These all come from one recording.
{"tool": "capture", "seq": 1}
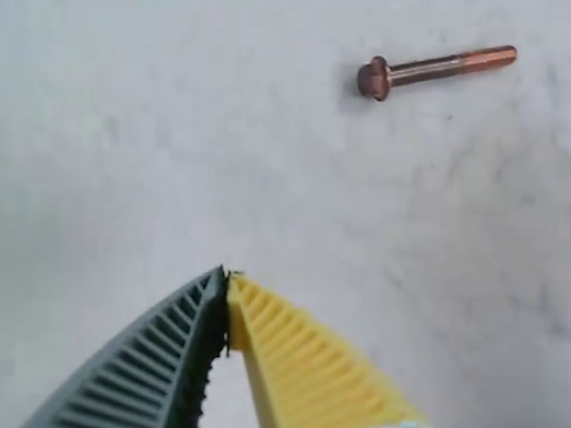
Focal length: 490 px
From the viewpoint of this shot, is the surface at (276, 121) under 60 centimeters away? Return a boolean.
true
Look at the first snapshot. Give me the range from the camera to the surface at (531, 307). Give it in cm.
22.8 centimeters
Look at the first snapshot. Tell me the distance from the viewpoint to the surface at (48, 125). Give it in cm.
22.8 centimeters
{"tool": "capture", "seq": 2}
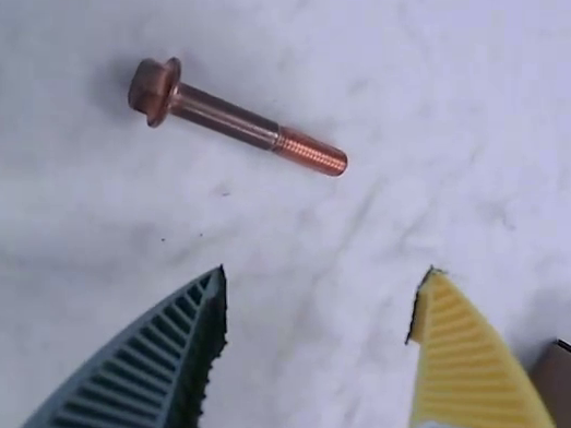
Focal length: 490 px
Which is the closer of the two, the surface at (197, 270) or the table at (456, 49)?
the surface at (197, 270)
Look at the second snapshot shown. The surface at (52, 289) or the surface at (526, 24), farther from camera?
the surface at (526, 24)
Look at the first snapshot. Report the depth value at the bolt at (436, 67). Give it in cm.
23.3 centimeters
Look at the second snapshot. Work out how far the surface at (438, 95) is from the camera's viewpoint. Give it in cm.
20.5 centimeters
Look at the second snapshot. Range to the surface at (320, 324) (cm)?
20.3 centimeters
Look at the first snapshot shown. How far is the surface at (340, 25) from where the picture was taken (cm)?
24.7 centimeters
